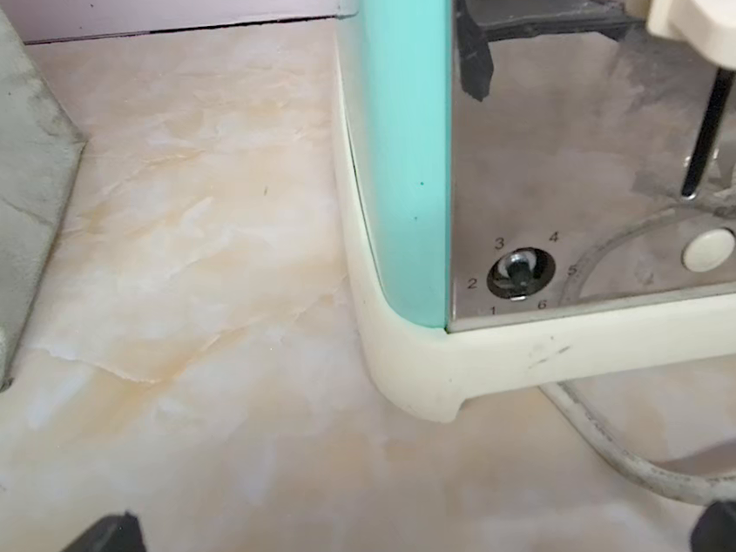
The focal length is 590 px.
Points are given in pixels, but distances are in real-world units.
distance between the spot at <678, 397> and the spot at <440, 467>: 3.5in
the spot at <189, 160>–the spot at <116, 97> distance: 3.3in
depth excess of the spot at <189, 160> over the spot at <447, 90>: 7.3in
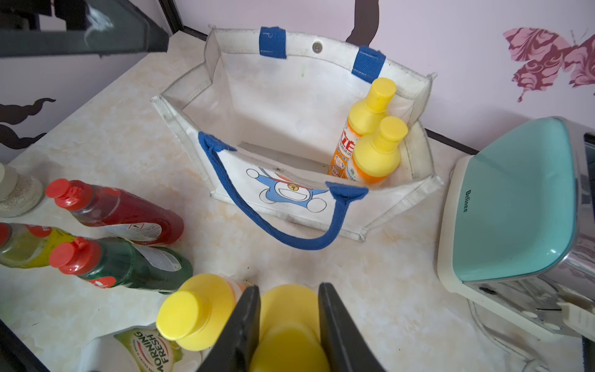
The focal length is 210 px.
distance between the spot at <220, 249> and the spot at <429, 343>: 15.0in
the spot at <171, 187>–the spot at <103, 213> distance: 7.7in
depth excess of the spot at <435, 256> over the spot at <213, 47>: 4.2in
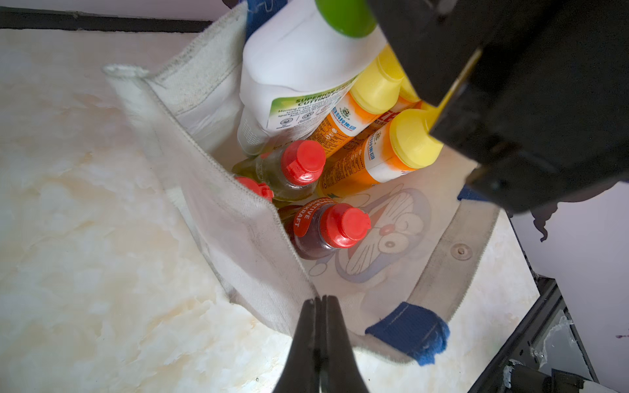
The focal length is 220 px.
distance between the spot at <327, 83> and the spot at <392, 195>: 5.7in
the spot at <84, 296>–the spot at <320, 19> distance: 13.2in
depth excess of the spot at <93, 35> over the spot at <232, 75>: 6.7in
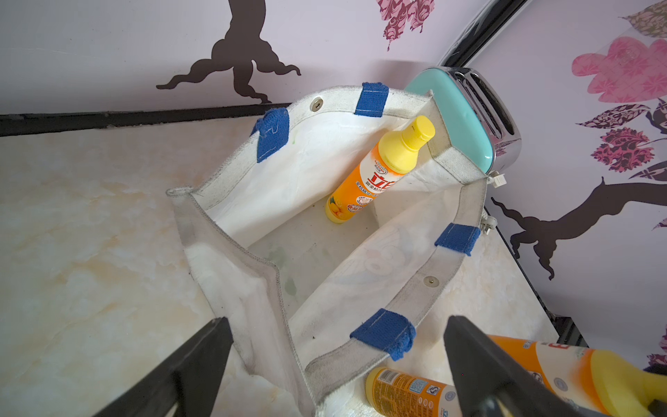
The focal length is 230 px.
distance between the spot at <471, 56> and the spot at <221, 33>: 27.0in
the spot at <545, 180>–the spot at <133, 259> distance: 34.9in
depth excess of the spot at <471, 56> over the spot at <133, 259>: 15.4in
